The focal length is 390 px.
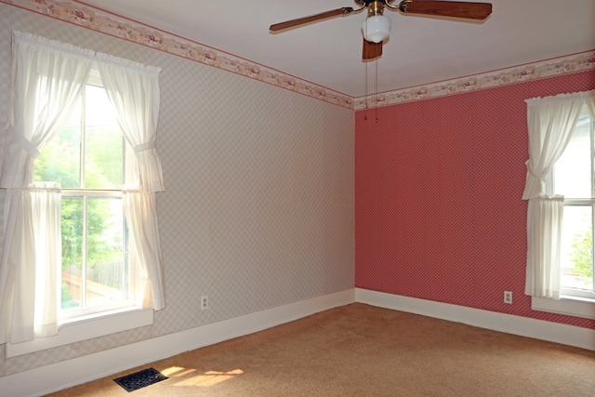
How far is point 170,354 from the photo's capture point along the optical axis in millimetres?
3301

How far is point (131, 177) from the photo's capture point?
316 cm

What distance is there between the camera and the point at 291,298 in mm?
4422

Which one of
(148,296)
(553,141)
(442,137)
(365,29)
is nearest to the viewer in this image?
(365,29)

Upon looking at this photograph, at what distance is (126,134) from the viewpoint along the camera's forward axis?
303 cm

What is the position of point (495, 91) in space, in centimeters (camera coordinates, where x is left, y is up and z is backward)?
(-213, 115, -419)

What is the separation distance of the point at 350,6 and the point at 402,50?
1.02m

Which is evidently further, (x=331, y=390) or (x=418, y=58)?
(x=418, y=58)

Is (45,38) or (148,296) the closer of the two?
(45,38)

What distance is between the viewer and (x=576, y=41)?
3.41m

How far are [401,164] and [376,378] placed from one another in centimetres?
277

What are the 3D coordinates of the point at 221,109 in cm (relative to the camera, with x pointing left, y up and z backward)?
(73, 86, -375)

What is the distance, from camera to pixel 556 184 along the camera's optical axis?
3.84 metres

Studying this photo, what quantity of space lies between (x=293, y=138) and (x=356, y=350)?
2358 millimetres

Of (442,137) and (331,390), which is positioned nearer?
(331,390)

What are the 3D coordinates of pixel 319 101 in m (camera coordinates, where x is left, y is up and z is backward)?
(-0.27, 1.20, -4.83)

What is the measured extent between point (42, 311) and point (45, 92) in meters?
1.46

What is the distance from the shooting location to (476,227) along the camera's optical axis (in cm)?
431

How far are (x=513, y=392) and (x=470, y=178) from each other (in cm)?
231

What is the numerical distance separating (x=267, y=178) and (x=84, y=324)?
7.06 feet

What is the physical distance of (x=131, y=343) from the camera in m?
3.06

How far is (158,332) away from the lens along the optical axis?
3.24m

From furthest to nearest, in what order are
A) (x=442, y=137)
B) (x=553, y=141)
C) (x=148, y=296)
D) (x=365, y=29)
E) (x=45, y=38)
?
(x=442, y=137), (x=553, y=141), (x=148, y=296), (x=45, y=38), (x=365, y=29)
